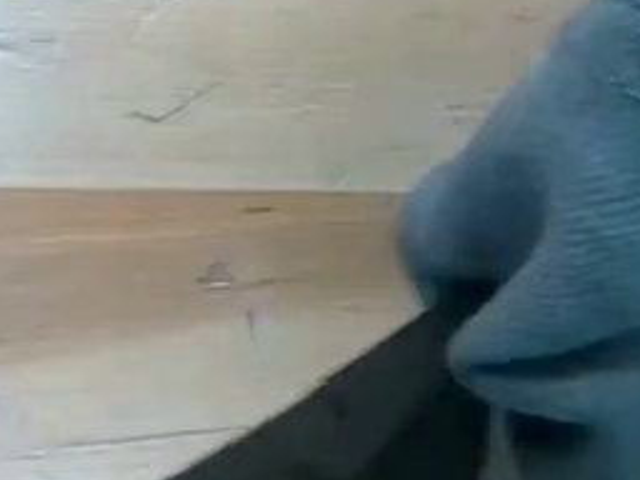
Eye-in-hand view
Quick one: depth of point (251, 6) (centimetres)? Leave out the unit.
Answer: 10
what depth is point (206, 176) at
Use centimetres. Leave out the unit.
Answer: 11
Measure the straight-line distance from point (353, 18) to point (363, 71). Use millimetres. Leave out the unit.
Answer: 7
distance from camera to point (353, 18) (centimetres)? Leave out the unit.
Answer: 10
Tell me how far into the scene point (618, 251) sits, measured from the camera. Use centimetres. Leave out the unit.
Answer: 8
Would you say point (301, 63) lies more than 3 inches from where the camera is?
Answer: yes
